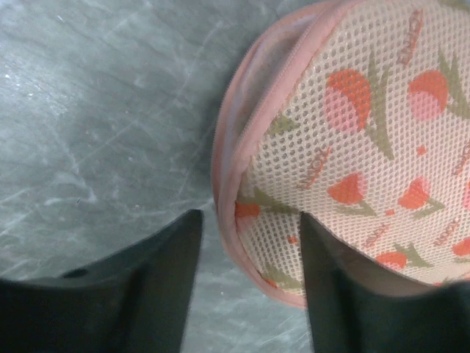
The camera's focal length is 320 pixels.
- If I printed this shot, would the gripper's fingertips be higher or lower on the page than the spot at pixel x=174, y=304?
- In the shot, the gripper's fingertips appear higher than the spot at pixel x=174, y=304.
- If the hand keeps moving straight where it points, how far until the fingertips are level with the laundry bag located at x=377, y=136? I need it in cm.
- 2.6 centimetres along the approach axis.
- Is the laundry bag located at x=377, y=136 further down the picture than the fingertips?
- No.
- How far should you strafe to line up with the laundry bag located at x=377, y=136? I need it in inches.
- Roughly 2.3 inches to the right.
